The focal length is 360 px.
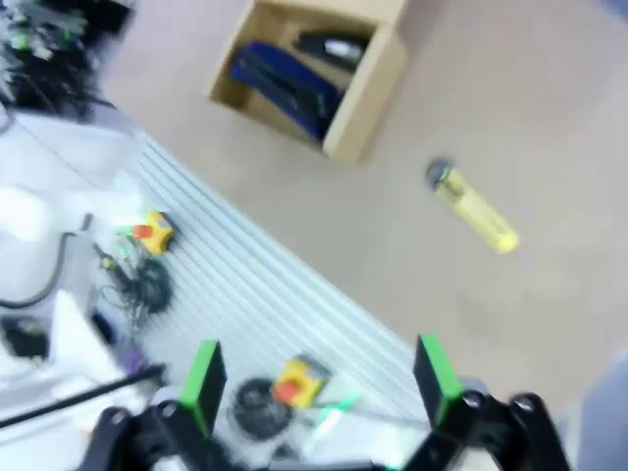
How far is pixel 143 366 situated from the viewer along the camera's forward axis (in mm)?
979

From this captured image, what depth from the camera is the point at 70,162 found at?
1.589 m

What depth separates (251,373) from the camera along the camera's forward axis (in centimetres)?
77.2

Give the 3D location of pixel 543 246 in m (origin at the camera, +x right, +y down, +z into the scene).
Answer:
(0.285, 0.006, 0.382)

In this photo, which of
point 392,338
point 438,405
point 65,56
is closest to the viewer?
point 438,405

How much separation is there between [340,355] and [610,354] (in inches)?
18.91

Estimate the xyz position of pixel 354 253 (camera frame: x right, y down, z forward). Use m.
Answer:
(0.056, 0.017, 0.498)

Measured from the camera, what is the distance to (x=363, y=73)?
0.385 m

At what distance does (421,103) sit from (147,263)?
77.8 centimetres

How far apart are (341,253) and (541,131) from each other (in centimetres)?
32.3

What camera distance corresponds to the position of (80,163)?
1.670 m

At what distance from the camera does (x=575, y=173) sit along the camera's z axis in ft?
1.172

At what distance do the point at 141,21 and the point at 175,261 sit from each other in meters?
0.636

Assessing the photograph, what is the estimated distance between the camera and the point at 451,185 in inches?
16.87

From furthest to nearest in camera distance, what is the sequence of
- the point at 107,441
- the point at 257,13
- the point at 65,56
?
the point at 65,56
the point at 257,13
the point at 107,441

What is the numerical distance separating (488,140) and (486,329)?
9.61 inches

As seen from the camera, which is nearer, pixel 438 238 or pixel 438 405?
pixel 438 405

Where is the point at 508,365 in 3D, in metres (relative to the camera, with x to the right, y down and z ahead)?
(0.257, 0.164, 0.404)

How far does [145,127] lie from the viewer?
69.5 centimetres

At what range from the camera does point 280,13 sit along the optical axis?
1.618ft

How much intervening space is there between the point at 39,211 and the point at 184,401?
729 mm

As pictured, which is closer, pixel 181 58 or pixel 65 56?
pixel 181 58
